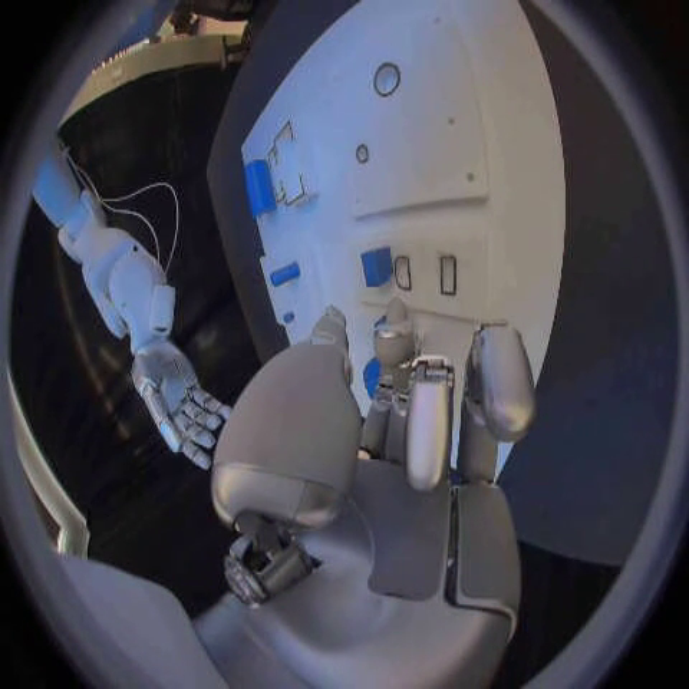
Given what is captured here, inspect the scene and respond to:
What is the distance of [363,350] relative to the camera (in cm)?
21.0

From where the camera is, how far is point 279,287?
29.1cm
